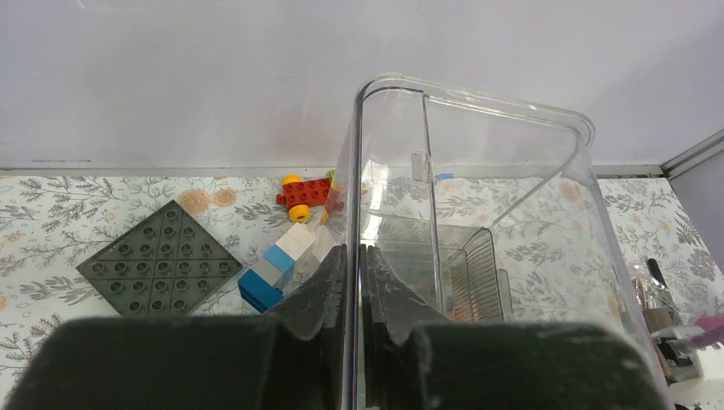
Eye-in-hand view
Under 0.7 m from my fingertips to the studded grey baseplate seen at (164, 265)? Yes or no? Yes
